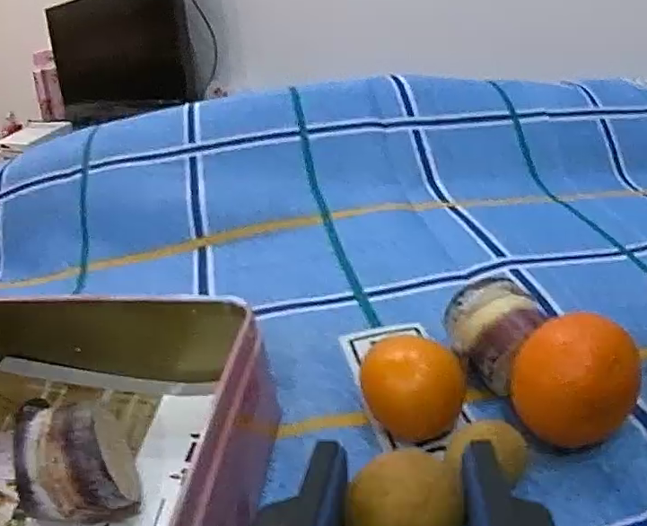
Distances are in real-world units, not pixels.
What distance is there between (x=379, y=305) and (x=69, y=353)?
14.6 cm

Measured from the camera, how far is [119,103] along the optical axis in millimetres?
1882

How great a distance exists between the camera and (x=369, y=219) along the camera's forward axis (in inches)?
12.87

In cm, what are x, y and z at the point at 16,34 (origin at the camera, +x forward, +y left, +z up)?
(225.5, 155.3, 115.3)

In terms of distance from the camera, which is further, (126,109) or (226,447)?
(126,109)

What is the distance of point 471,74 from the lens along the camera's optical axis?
1.344 metres

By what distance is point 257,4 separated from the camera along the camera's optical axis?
156.7cm

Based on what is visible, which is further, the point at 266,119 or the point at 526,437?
the point at 266,119

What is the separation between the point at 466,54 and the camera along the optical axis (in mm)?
1327

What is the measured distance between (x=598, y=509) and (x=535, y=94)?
0.334 meters

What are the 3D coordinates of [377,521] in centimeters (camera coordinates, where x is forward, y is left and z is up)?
(9.6, -0.9, -4.9)

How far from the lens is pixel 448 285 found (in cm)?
26.6

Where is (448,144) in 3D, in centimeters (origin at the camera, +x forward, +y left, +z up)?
(37.4, -8.6, 8.5)

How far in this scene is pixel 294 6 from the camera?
4.944ft

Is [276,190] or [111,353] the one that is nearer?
[111,353]

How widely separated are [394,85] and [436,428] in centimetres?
28.9

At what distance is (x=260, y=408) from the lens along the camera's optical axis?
179mm

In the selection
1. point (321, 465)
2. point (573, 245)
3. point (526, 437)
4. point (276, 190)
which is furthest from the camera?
point (276, 190)

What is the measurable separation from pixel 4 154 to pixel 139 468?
7.736 ft

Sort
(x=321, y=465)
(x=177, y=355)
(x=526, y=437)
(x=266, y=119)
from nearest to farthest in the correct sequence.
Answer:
(x=321, y=465) → (x=526, y=437) → (x=177, y=355) → (x=266, y=119)

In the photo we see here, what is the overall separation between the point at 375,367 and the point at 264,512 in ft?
0.319

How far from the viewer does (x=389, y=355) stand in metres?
0.185

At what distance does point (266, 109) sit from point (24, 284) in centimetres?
20.4
